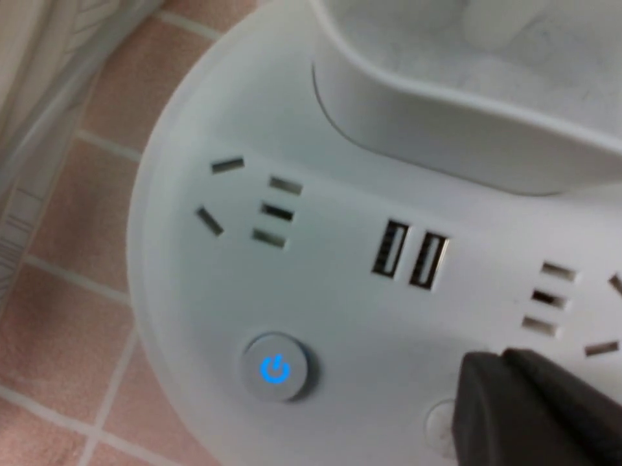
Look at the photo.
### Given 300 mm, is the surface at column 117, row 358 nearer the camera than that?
yes

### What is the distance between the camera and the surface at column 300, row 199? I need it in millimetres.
141

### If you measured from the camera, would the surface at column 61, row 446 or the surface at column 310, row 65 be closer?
surface at column 310, row 65

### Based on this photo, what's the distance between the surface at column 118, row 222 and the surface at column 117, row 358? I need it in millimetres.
40

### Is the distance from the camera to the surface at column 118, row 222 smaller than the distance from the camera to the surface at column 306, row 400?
no

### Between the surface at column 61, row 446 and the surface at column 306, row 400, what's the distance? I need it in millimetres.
81

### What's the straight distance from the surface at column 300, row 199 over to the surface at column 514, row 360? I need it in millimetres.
59

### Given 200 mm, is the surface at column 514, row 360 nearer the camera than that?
yes

